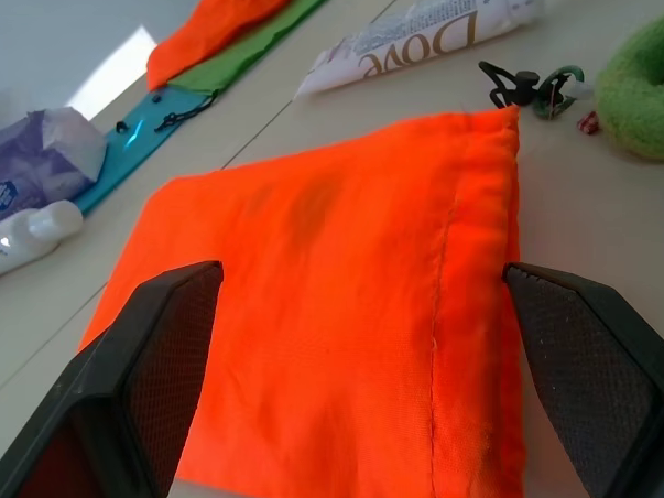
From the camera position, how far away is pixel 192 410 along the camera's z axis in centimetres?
8.3

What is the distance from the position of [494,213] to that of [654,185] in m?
0.057

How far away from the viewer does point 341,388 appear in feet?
0.371

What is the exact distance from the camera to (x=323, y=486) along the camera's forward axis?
10.9 centimetres

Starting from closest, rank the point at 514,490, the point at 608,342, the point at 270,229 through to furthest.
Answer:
the point at 608,342 → the point at 514,490 → the point at 270,229

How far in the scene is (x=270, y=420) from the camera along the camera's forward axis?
0.124m

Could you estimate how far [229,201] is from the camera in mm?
196

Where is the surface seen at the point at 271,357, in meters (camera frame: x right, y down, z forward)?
(-0.019, 0.033, 0.132)

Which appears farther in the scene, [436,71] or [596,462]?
[436,71]

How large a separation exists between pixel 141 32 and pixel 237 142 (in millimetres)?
570

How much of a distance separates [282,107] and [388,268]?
0.214 m

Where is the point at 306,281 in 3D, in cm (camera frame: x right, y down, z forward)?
(-0.8, 1.1, 14.0)

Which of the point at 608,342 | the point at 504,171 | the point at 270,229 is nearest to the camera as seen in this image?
the point at 608,342

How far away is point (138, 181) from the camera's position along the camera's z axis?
353 millimetres

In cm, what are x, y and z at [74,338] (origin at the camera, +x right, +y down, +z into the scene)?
(-14.7, 5.1, 24.3)

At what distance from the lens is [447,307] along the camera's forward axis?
0.105 meters

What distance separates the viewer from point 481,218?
0.118 meters

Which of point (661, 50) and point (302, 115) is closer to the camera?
point (661, 50)

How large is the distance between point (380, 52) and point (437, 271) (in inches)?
7.24

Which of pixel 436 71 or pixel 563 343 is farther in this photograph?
pixel 436 71

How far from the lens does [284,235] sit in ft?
0.527

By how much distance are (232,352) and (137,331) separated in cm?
7.9

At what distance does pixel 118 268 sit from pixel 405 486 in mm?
177
